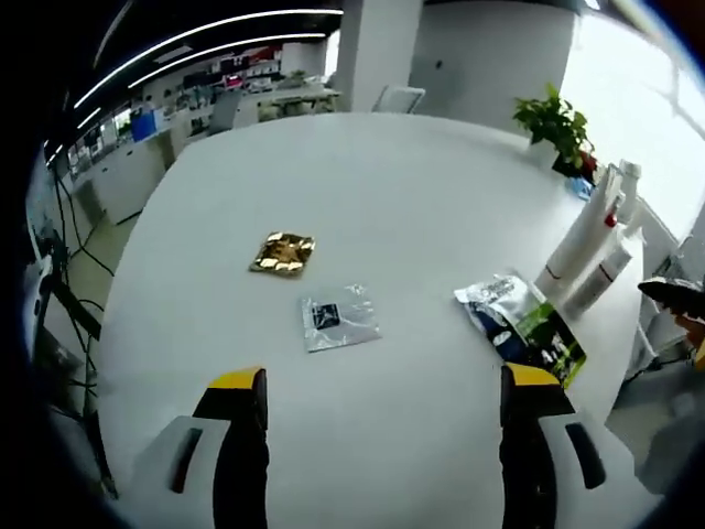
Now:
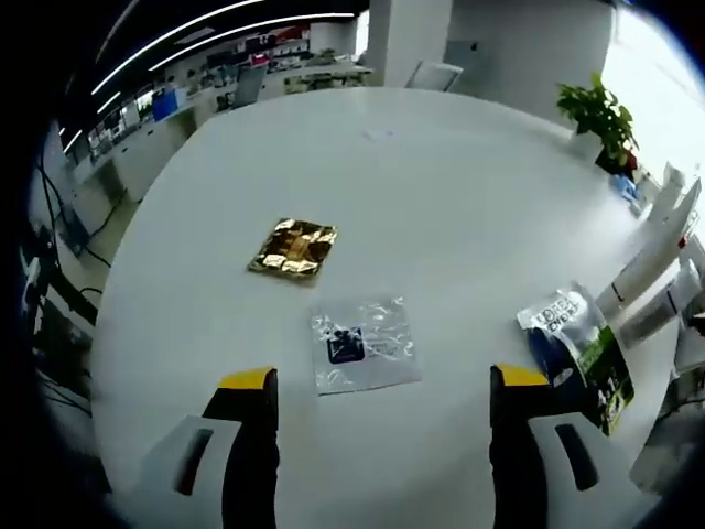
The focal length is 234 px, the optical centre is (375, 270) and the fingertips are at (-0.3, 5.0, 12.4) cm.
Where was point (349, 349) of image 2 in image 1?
[329, 319]
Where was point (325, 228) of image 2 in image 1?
[306, 238]
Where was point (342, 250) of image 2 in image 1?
[320, 253]
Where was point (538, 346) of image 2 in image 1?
[476, 315]
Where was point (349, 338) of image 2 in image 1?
[328, 311]
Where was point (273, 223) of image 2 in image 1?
[265, 236]
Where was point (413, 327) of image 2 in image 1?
[376, 305]
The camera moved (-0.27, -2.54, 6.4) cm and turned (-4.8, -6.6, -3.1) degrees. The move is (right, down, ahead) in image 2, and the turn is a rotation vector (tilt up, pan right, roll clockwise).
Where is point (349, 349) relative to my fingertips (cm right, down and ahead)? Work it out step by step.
In image 1: (329, 319)
Lens distortion: small
With the camera's turn undone = (329, 319) rotated by (4.8, 6.6, 3.1) degrees = (355, 296)
Shift in y = 296 − 349 = -53 px
Pixels from centre = 296 − 270 = 26 px
Depth = (focal length × move down − pixels from centre × move ahead) ÷ shift = (234 × (-2.54) − 26 × 6.4) ÷ (-53) = (-594.36 − 166.4) ÷ (-53) = -760.76 ÷ (-53) = 14.4 cm
Right of the camera ≈ -1.7 cm
Down from the camera ≈ 5.1 cm
From the fingertips = (right, down, depth) − fingertips = (-1.7, 5.1, 14.4) − (-0.3, 5.0, 12.4) = (-1.4, 0.1, 2.0) cm
Would closing now pinch that exact spot? no
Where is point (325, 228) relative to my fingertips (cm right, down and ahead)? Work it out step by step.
In image 1: (306, 238)
Lens distortion: small
With the camera's turn undone = (306, 238) rotated by (4.8, 6.6, 3.1) degrees = (336, 216)
Shift in y = 216 − 228 = -12 px
Pixels from centre = 216 − 270 = -54 px
Depth = (focal length × move down − pixels from centre × move ahead) ÷ shift = (234 × (-2.54) − (-54) × 6.4) ÷ (-12) = (-594.36 − (-345.6)) ÷ (-12) = -248.76 ÷ (-12) = 20.7 cm
Right of the camera ≈ -4.6 cm
Down from the camera ≈ -3.8 cm
From the fingertips = (right, down, depth) − fingertips = (-4.6, -3.8, 20.7) − (-0.3, 5.0, 12.4) = (-4.3, -8.8, 8.3) cm
Would closing now pinch that exact spot? no
